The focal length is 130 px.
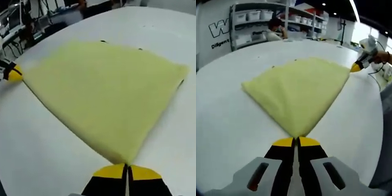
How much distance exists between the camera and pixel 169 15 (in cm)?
53.8

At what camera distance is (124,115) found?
16.0cm

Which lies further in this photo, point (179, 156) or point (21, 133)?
point (21, 133)

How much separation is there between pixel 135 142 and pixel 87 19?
788 millimetres

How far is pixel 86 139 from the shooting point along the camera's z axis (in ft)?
0.508

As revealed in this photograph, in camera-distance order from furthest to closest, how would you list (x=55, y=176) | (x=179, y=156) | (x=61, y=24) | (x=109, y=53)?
(x=61, y=24) → (x=109, y=53) → (x=55, y=176) → (x=179, y=156)

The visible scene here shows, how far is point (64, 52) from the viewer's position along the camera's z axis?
13.81 inches

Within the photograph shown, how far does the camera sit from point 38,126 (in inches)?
7.67

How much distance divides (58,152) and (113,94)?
11.5 cm

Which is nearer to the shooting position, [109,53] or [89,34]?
[109,53]

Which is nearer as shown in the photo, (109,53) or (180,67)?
(180,67)

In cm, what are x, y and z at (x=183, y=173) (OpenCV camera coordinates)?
(8.7, 8.1, 9.6)

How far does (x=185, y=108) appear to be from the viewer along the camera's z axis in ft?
0.484

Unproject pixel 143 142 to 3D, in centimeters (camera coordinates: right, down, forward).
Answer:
(5.2, 5.2, 13.5)

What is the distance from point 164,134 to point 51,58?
1.145ft

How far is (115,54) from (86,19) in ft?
1.999

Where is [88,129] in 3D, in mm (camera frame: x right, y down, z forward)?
(-13, 40, 162)

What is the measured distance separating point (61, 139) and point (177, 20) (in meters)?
0.663

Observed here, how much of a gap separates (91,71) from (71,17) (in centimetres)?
227.8

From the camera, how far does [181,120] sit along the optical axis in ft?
0.453

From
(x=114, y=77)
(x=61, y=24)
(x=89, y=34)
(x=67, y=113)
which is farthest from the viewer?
(x=61, y=24)

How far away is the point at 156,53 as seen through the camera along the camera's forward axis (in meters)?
0.256

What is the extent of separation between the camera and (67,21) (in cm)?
208.7
